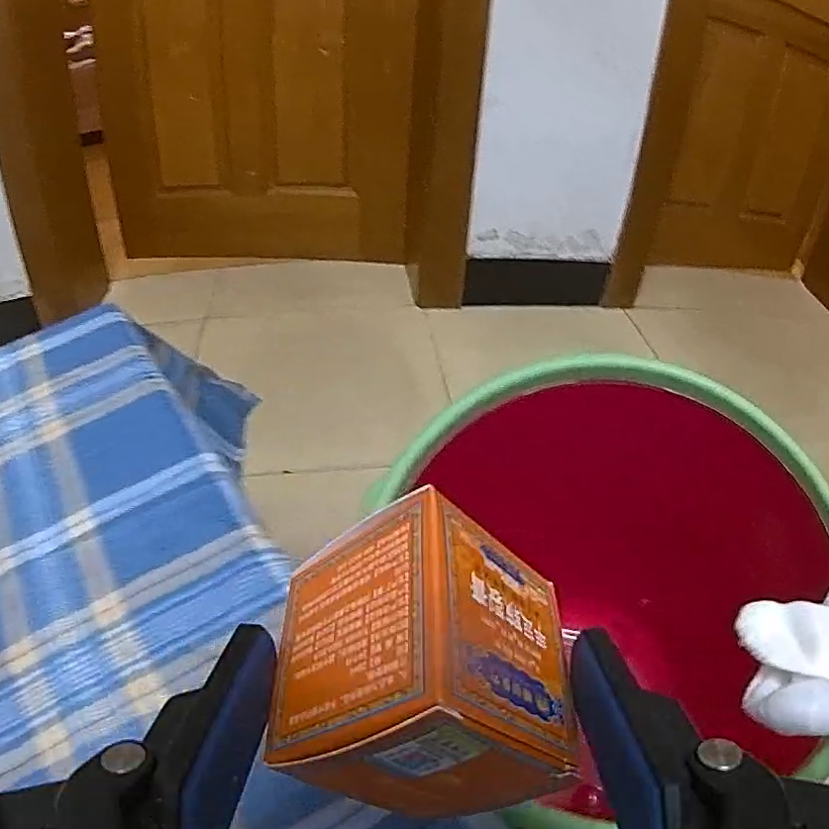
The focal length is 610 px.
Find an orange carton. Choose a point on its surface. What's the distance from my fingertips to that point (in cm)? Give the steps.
Where the fingertips would meet: pixel (429, 640), depth ≈ 13.1 cm
Orange carton: pixel (423, 694), depth ≈ 8.7 cm
Ahead = object depth − fingertip depth = 8.7 − 13.1 = -4.4 cm
Right of the fingertips ≈ -0.1 cm
Down from the fingertips ≈ -0.3 cm
Total distance = √(ahead² + right² + down²) = √((-4.4)² + (-0.1)² + (-0.3)²) = 4.4 cm
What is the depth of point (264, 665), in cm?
10.8
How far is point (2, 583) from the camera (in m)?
0.20
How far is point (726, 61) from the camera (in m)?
1.17
